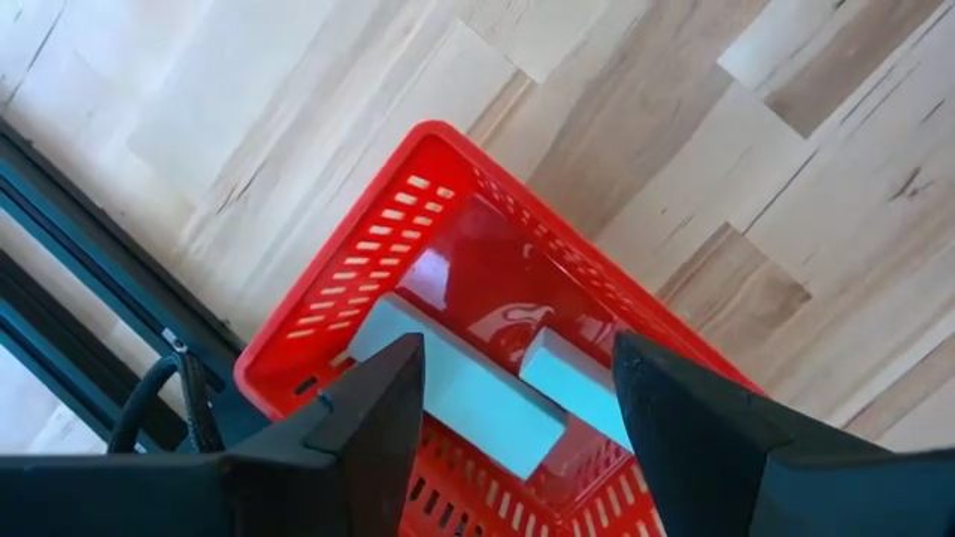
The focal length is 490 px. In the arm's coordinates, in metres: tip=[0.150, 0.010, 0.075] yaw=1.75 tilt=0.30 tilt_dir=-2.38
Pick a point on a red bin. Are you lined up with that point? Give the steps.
Red bin: at (366, 255)
Going straight down, the gripper lands at: (543, 296)
Gap right in the picture: about -0.061 m
Gap up in the picture: about 0.019 m
Picture right, in the arm's axes = (cos(yaw), sin(yaw)) = (cos(1.75), sin(1.75)) = (-0.178, 0.984)
Picture up, in the arm's axes = (-sin(yaw), cos(yaw)) = (-0.984, -0.178)
Move = gap right * picture right + gap up * picture up = -0.061 * (-0.178, 0.984) + 0.019 * (-0.984, -0.178) = (-0.008, -0.063) m
Goal = tip + move = (0.150, 0.010) + (-0.008, -0.063) = (0.142, -0.053) m
Distance to move = sqrt((-0.008)^2 + (-0.063)^2) = 0.064 m
Lined up (within 0.02 m)? 0.064 >= 0.02, so no
